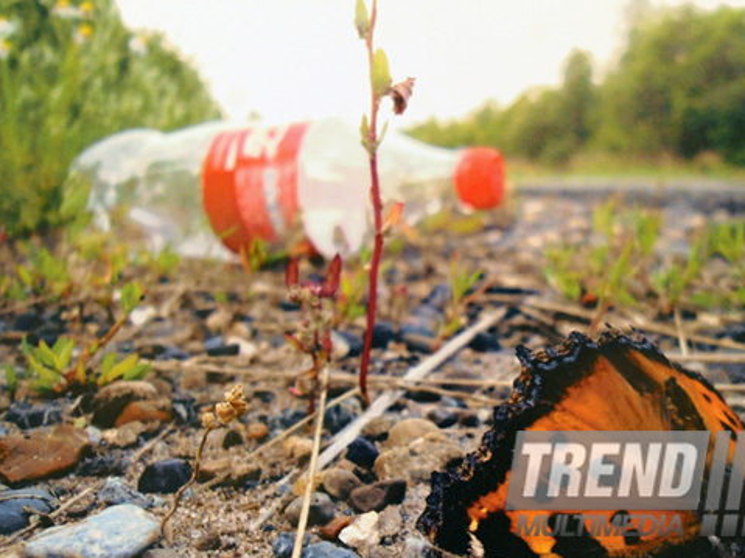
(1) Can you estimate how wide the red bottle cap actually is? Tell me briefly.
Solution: That'd be about 2.8 cm.
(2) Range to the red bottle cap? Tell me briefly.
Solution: The camera is 38.8 cm from the red bottle cap.
